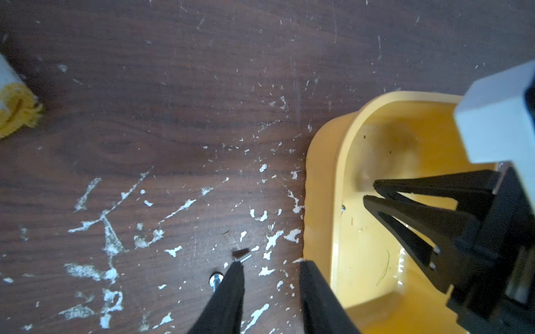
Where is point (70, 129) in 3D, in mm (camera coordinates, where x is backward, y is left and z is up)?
(-123, 131, 22)

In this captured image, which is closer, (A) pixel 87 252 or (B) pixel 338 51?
(A) pixel 87 252

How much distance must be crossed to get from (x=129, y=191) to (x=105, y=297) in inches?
3.14

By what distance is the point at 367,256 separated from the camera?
0.213 meters

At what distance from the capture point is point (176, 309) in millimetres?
159

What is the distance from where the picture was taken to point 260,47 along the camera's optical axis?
0.502ft

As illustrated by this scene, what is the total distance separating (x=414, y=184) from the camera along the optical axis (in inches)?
5.95

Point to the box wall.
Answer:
(321, 202)

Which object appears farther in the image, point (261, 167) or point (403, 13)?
point (403, 13)

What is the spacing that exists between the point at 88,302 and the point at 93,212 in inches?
2.55

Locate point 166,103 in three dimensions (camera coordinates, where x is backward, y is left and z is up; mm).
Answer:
(-138, 75, 43)

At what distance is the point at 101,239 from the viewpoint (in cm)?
13.6

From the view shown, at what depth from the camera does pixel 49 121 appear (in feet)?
0.392

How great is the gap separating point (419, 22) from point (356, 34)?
3.33 inches

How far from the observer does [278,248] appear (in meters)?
0.181

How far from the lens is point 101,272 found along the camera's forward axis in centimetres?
13.9

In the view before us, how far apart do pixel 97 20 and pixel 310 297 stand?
0.628 ft

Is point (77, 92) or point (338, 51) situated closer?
point (77, 92)
